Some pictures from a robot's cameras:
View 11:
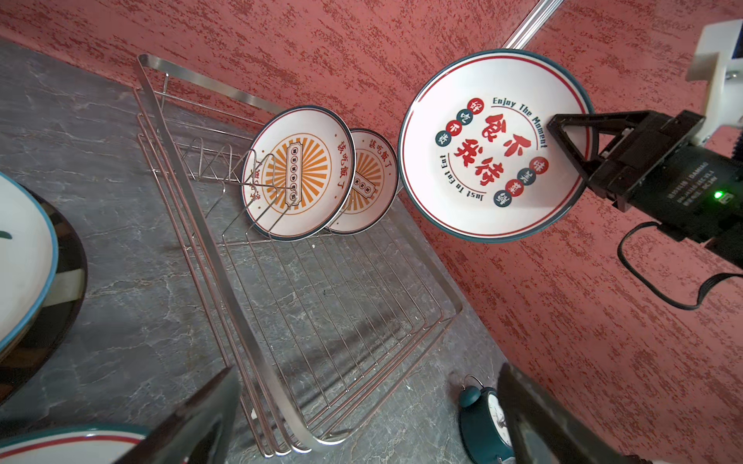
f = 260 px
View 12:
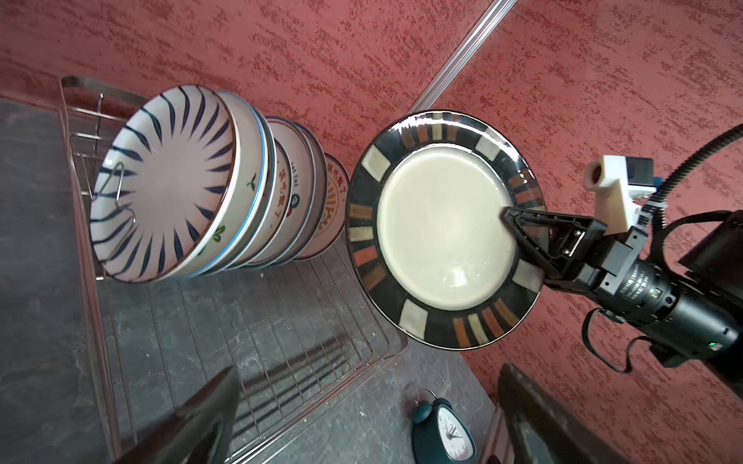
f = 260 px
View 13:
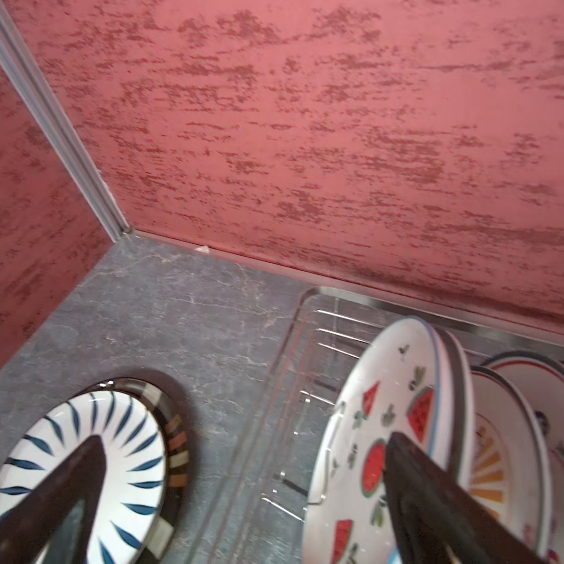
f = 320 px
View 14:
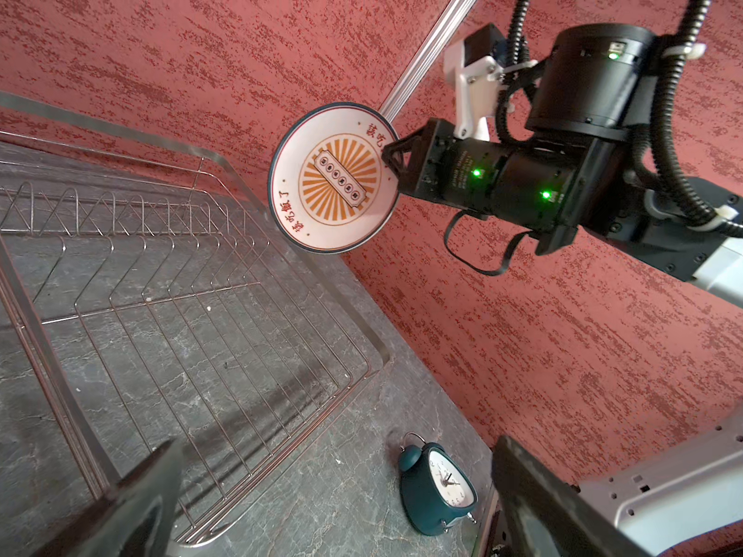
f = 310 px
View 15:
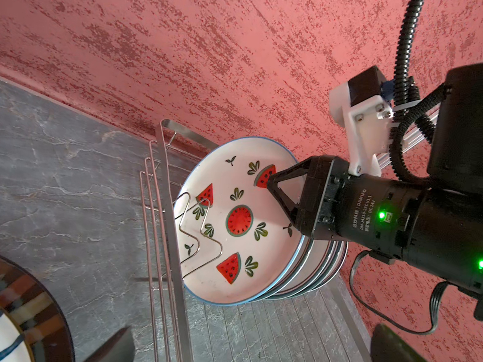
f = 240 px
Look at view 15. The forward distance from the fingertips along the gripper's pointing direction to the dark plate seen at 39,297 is 8.6 centimetres.
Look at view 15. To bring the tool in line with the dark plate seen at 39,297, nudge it left.
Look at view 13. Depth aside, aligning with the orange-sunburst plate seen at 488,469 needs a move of 16.0 centimetres to the right and 10.8 centimetres down.
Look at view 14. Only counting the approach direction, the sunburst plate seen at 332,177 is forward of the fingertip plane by 35.5 centimetres.
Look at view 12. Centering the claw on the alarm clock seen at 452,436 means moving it 13.1 centimetres to the right and 35.3 centimetres down.
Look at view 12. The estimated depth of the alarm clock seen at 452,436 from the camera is 39.7 centimetres.
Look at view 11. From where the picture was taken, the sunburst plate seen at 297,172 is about 36.6 centimetres away.
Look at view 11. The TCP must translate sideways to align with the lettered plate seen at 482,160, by 13.4 centimetres to the right.
